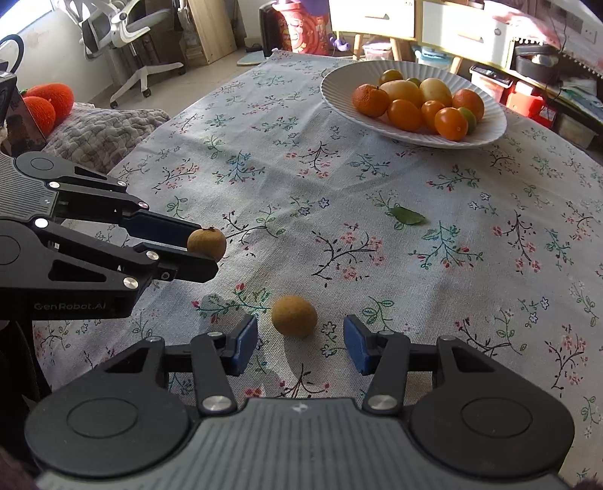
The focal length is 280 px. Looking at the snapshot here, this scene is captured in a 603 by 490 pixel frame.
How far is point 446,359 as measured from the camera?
0.071 metres

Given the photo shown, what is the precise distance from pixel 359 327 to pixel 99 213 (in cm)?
16.0

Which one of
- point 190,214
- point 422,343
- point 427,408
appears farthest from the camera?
point 190,214

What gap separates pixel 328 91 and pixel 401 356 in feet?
0.907

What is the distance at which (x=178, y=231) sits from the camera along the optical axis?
0.567ft

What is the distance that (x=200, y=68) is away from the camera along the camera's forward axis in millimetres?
1439

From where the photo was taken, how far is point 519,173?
0.220m

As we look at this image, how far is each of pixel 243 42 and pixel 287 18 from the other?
670 mm

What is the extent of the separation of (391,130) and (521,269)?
6.60 inches

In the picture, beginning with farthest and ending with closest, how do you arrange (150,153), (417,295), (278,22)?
(278,22)
(150,153)
(417,295)

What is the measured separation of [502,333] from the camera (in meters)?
0.145

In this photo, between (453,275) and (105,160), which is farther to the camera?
(105,160)

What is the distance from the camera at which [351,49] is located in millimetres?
1051

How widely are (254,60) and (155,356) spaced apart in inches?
65.32

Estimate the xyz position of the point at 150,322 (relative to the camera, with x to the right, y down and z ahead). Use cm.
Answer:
(-10.9, 4.9, 18.3)

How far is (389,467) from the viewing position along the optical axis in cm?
3.6

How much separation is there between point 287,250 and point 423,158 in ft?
0.519

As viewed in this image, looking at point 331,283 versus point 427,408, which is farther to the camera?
point 331,283

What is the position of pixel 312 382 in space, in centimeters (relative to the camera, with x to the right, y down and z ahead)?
(0.8, 7.3, 15.2)

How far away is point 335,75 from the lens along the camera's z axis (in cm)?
28.5

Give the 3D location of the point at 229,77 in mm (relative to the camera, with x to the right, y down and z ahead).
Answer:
(-368, -958, 1245)

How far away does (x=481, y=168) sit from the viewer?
22.3 centimetres
